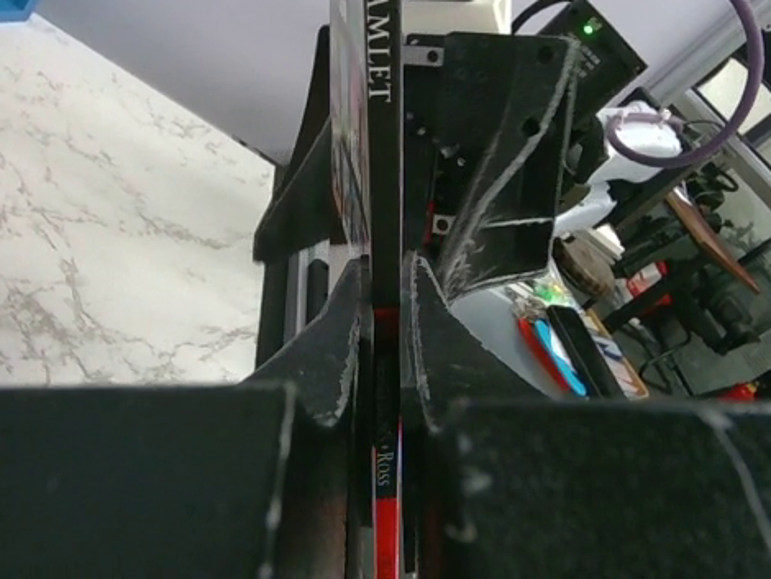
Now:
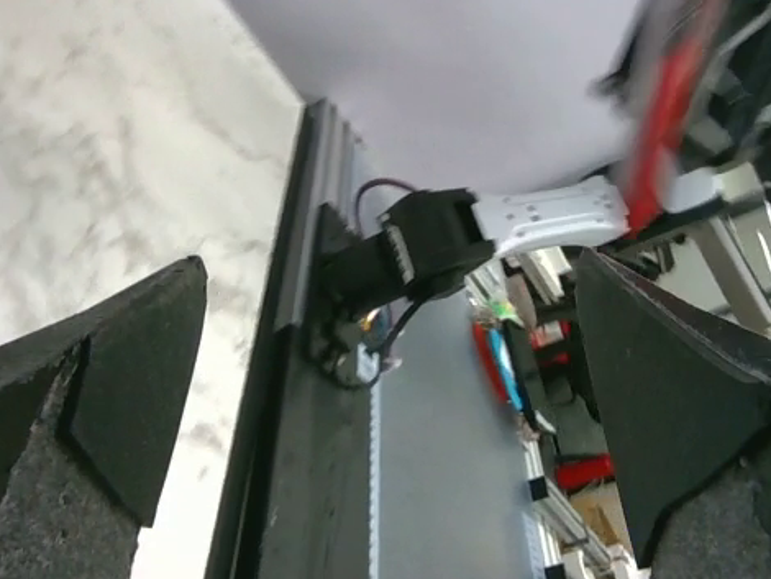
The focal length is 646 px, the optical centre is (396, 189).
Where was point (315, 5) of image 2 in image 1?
[259, 69]
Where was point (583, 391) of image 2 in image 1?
[696, 328]
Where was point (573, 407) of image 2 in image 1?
[692, 346]
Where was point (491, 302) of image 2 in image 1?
[537, 289]
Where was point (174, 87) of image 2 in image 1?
[121, 208]
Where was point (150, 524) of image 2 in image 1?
moved
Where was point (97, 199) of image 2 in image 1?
[49, 353]
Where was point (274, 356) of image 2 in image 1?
hidden
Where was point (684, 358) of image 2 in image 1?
on the gripper
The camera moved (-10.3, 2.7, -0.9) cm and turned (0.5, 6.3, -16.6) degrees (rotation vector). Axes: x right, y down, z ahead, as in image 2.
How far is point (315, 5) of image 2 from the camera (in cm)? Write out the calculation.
Match in image 1: (259, 69)
Lens distortion: small
Without the rotation = (259, 69) rotated by (-0.5, -6.3, 16.6) degrees = (225, 26)
Parallax in x = 225 - 315 = -90 px
Pixels from centre = 225 - 396 = -171 px
Depth = (focal length × move right - pixels from centre × move ahead) / parallax = (646 × (-10.3) - (-171) × (-0.9)) / (-90) = (-6653.8 - 153.9) / (-90) = -6807.7 / (-90) = 75.6 cm
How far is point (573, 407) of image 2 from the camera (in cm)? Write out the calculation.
Match in image 1: (692, 346)
Lens distortion: small
Without the rotation = (692, 346) rotated by (-0.5, -6.3, 16.6) degrees = (557, 411)
Parallax in x = 557 - 573 = -16 px
Pixels from centre = 557 - 396 = 161 px
Depth = (focal length × move right - pixels from centre × move ahead) / parallax = (646 × (-10.3) - 161 × (-0.9)) / (-16) = (-6653.8 - (-144.9)) / (-16) = -6508.9 / (-16) = 406.8 cm
